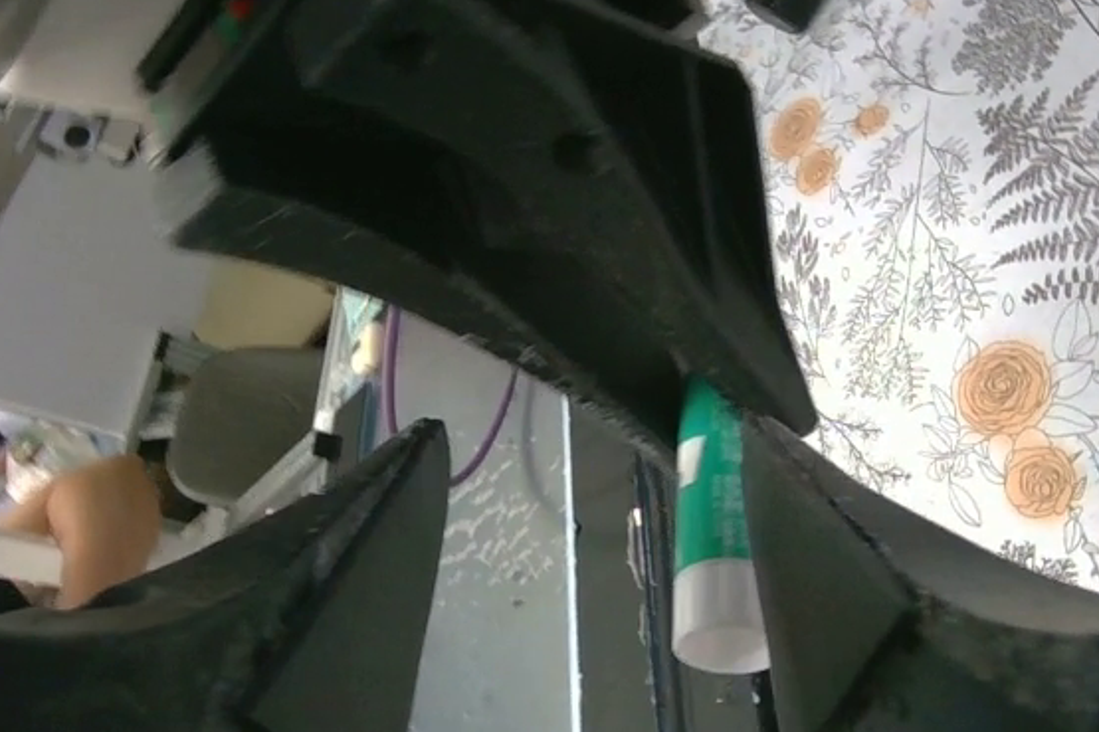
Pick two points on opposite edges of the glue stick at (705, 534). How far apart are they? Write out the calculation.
Actual size ≈ 5.8 cm
Opposite edges: (687, 387), (723, 673)
Size in pixels = √((723 − 687)² + (673 − 387)²) = 288 px
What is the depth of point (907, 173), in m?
0.42
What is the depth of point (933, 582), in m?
0.07
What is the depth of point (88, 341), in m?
2.21
